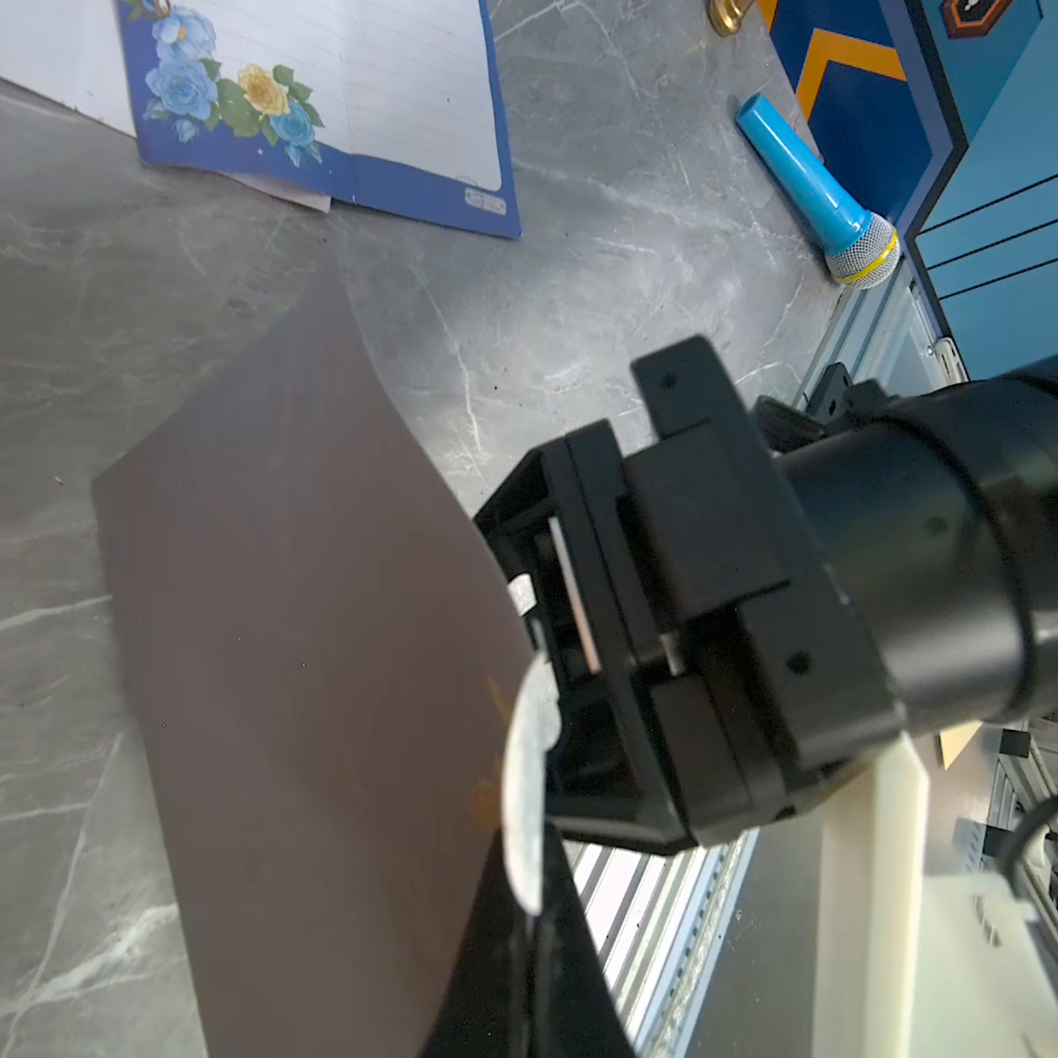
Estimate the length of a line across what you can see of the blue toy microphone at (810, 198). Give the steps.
Physical size ~ 16.8 cm
Endpoints: (737, 125), (890, 278)
Size in pixels = sqrt((890 - 737)**2 + (278 - 125)**2) = 216 px
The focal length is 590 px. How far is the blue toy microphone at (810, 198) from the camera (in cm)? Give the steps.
Distance from the camera = focal length * physical size / size in pixels = 590 * 16.8 / 216 = 45.9 cm
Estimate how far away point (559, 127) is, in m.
0.330
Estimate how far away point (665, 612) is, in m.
0.106
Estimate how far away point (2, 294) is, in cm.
18.2
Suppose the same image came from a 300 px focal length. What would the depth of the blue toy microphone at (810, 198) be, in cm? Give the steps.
Distance from the camera = focal length * physical size / size in pixels = 300 * 16.8 / 216 = 23.3 cm
